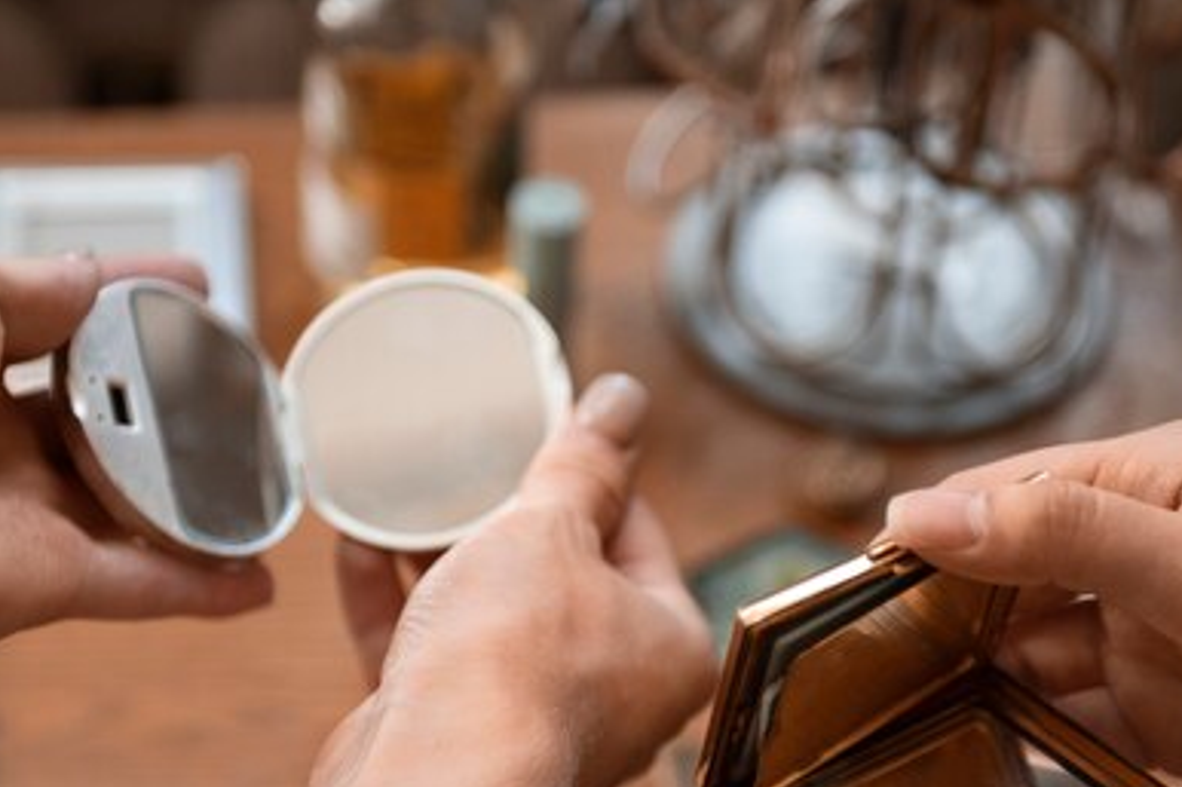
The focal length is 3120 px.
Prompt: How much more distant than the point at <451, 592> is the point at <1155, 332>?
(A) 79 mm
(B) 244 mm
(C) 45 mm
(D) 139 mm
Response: B

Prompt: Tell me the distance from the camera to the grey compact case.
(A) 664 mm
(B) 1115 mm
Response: A

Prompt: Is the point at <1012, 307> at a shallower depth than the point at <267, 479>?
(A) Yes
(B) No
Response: B

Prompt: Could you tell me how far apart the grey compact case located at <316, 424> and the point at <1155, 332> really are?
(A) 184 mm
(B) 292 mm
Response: B

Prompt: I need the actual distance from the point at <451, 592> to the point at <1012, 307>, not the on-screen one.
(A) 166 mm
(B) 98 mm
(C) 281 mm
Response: C

